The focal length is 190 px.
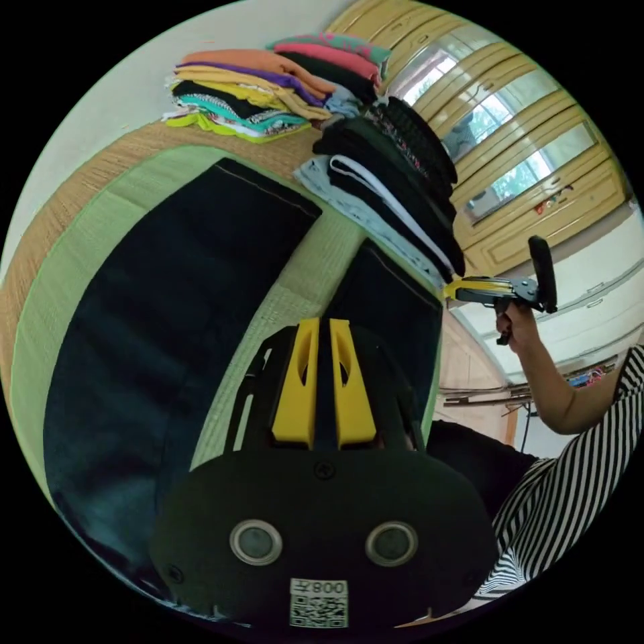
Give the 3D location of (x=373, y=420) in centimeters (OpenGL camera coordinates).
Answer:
(1.9, -3.6, -6.6)

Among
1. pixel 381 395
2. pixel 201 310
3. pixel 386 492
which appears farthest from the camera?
pixel 201 310

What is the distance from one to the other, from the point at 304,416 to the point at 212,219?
0.28m

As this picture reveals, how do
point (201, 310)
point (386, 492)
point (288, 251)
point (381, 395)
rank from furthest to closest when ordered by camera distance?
point (288, 251)
point (201, 310)
point (381, 395)
point (386, 492)

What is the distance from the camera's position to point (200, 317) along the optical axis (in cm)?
17.6

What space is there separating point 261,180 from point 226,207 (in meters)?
0.10

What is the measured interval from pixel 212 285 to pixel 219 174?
0.22 m

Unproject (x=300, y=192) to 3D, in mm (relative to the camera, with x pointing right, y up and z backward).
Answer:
(-44, 242, -287)

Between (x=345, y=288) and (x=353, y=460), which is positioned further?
(x=345, y=288)

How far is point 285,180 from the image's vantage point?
0.28 meters

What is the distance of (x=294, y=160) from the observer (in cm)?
31.3

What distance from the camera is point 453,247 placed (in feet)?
1.06

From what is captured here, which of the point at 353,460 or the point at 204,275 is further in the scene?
the point at 204,275

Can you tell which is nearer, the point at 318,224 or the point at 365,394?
the point at 365,394

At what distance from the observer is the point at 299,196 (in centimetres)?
28.4

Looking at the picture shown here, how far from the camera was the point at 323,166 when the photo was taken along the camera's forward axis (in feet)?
0.88

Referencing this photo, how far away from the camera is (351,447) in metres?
0.06

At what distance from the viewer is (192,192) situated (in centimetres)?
20.4

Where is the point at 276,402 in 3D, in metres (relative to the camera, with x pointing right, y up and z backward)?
(-0.020, -0.030, -0.072)

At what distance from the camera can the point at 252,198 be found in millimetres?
243

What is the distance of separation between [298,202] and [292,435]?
1.093ft

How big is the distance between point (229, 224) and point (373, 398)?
272mm
